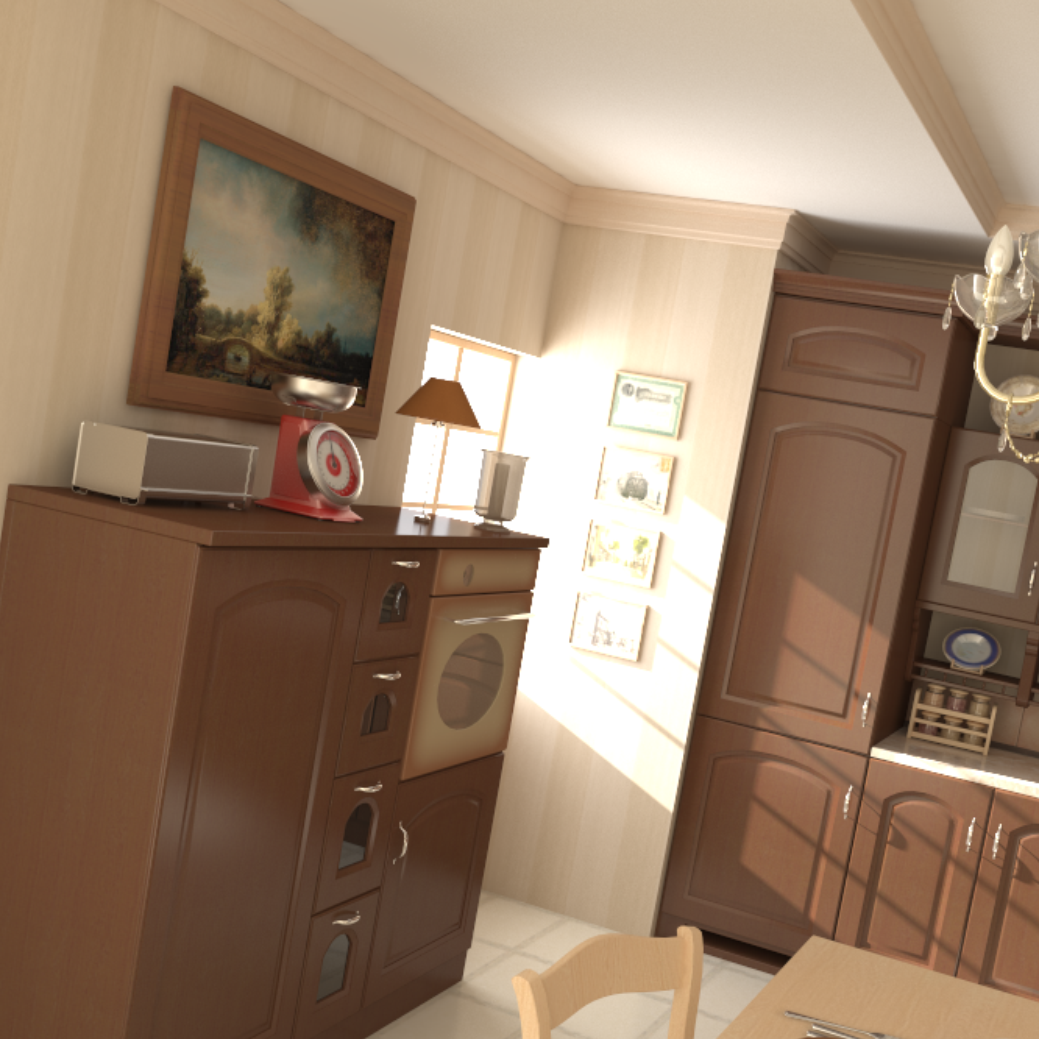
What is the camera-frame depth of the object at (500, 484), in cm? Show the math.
Edge pixels: (505, 452), (492, 530)
Real size across the line of sight ≈ 22.4 cm
Apparent size = √((505 − 492)² + (530 − 452)²) = 79 px
Focal length ≈ 1380 px
Depth = focal length × real size ÷ apparent size = 1380 × 22.4 ÷ 79 = 391.3 cm
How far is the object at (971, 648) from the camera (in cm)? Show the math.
Edge pixels: (942, 649), (1000, 649)
Real size across the line of sight ≈ 20.1 cm
Apparent size = 1000 − 942 = 58 px
Depth = focal length × real size ÷ apparent size = 1380 × 20.1 ÷ 58 = 478.2 cm
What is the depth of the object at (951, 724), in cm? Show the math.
Edge pixels: (910, 706), (994, 725)
Real size across the line of sight ≈ 30.0 cm
Apparent size = √((994 − 910)² + (725 − 706)²) = 86 px
Depth = focal length × real size ÷ apparent size = 1380 × 30.0 ÷ 86 = 481.4 cm
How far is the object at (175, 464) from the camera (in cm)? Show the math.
Edge pixels: (76, 457), (251, 483)
Real size across the line of sight ≈ 38.0 cm
Apparent size = √((251 − 76)² + (483 − 457)²) = 177 px
Depth = focal length × real size ÷ apparent size = 1380 × 38.0 ÷ 177 = 296.3 cm
